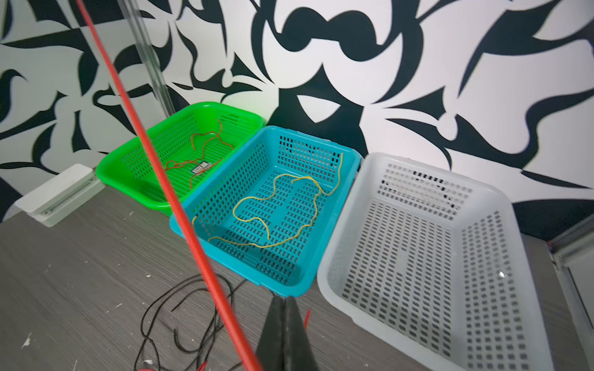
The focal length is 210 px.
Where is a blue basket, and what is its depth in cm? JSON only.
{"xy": [279, 151], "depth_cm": 57.0}
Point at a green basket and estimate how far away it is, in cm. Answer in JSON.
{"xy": [124, 170], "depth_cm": 50.1}
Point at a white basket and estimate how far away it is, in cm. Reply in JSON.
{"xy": [423, 269], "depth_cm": 39.3}
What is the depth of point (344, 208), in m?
0.361
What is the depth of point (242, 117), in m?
0.621
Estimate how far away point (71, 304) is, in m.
0.362
